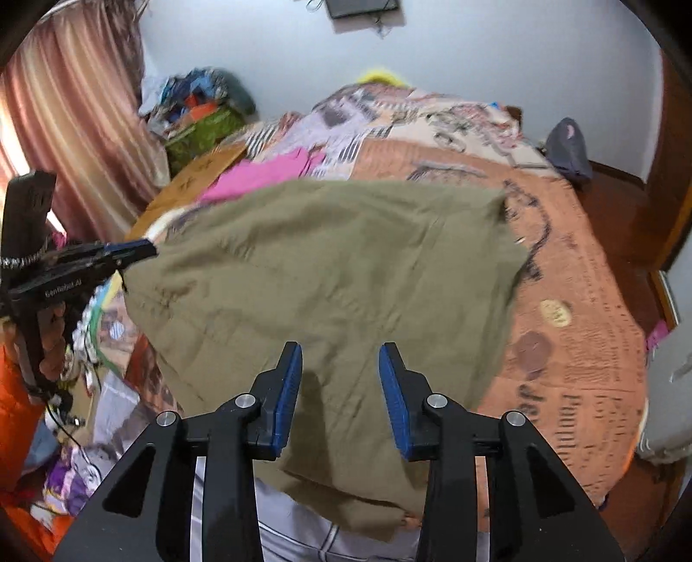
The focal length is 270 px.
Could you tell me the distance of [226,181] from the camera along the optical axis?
532mm

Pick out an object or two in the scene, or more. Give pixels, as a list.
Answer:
- bed (584, 337)

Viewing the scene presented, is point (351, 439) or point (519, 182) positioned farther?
point (519, 182)

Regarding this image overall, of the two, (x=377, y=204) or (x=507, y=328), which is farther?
(x=377, y=204)

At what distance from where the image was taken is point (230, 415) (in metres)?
0.069

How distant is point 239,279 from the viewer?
20.7cm

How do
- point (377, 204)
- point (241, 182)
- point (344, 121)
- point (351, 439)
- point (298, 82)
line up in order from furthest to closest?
point (298, 82), point (344, 121), point (241, 182), point (377, 204), point (351, 439)

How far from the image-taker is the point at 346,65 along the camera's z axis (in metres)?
1.212

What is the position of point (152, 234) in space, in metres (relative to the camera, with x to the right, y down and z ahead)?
(-0.373, -0.106, 0.436)

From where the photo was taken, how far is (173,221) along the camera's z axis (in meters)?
0.450

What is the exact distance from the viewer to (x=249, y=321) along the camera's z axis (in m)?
0.181

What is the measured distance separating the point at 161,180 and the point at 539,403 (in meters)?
2.122

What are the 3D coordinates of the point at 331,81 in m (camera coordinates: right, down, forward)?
(-0.040, -1.295, 1.316)

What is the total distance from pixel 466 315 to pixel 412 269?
2.18 inches

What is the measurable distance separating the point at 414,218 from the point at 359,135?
332 millimetres

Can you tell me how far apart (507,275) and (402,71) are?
5.256 ft

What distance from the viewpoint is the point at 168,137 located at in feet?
4.523

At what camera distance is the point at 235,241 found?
0.225m
